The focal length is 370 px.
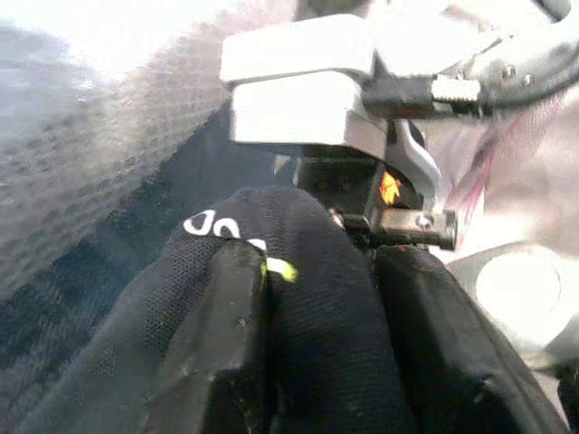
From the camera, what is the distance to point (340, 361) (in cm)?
6.9

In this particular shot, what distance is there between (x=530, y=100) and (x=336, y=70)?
41 millimetres

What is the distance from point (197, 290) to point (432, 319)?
0.051 metres

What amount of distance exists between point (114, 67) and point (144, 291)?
83mm

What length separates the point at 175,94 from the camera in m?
0.171

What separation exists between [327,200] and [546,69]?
0.217 ft

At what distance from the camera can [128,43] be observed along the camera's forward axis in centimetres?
12.7

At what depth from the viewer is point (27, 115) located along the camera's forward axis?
10.6 centimetres

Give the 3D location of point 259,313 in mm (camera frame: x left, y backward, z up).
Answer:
(6, -69, -18)

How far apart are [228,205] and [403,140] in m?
0.063

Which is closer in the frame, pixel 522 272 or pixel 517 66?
pixel 517 66

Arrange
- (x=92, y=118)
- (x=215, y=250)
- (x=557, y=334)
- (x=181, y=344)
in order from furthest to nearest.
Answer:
(x=557, y=334) → (x=92, y=118) → (x=215, y=250) → (x=181, y=344)

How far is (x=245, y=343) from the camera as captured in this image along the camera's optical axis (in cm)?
6.1

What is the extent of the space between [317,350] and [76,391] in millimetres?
60

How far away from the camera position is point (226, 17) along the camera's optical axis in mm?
178

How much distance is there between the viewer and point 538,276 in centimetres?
25.3

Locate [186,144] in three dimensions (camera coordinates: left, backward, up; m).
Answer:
(0.059, -0.205, 0.040)

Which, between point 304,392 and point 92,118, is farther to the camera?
point 92,118

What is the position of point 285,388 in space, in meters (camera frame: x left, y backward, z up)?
(0.001, -0.071, -0.033)

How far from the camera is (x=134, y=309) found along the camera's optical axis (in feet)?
0.292

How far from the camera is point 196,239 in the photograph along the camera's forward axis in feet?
0.308

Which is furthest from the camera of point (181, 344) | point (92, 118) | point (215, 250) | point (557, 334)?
point (557, 334)
